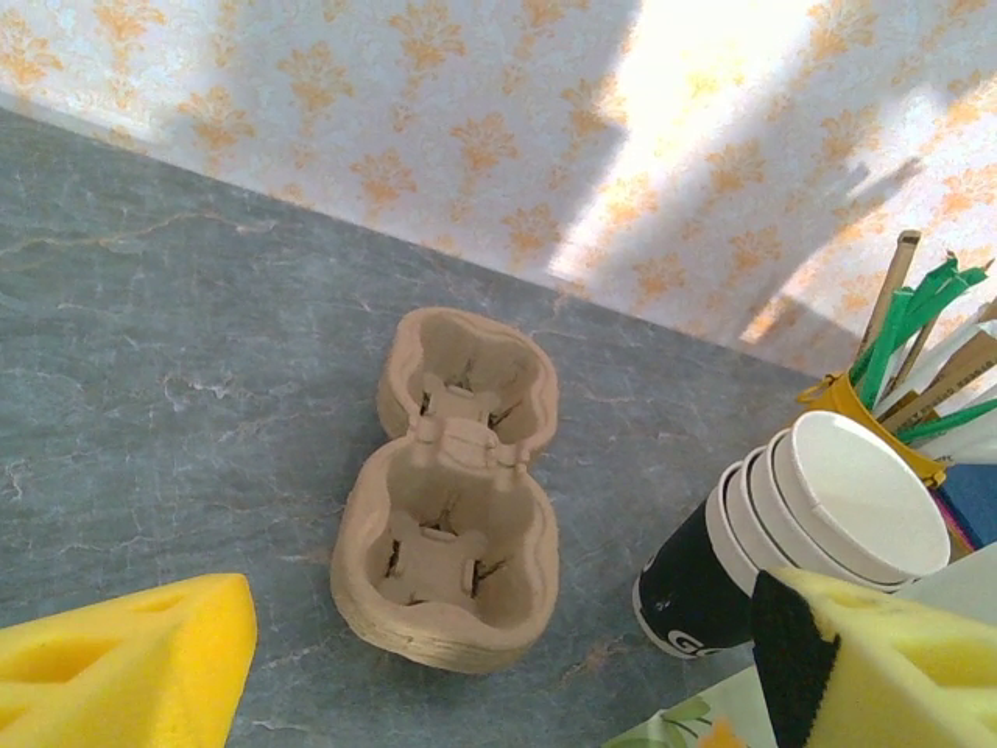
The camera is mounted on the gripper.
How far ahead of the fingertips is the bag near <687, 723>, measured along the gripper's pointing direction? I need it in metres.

0.103 metres

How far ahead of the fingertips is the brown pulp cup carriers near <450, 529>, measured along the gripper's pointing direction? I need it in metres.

0.198 metres

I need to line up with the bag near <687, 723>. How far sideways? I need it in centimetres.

right 8.2 centimetres

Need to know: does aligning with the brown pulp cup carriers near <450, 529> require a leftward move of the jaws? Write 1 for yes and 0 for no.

1

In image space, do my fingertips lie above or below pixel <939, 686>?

above

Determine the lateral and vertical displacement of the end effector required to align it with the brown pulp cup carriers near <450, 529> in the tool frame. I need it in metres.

left 0.026 metres and down 0.152 metres

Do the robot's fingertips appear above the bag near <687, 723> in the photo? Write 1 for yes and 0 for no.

1

